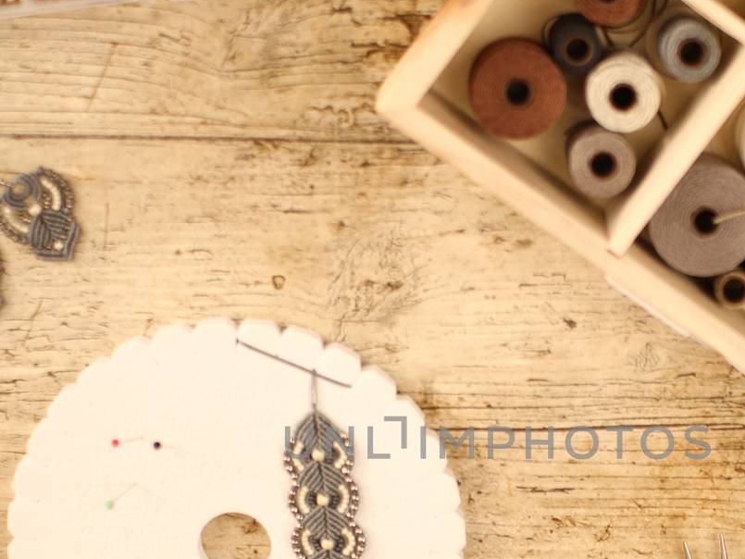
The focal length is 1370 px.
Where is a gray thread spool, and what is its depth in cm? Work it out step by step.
Position in the image: (706, 220)
Edges: (678, 272), (736, 167)
Size in the image = sqrt((736 - 678)^2 + (272 - 167)^2) = 120 px
Physical size ≈ 3.8 cm
Distance from the camera = focal length * physical size / size in the image = 1370 * 3.8 / 120 = 43.4 cm
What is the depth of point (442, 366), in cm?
47.6
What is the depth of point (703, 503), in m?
0.486
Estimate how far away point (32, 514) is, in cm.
46.5
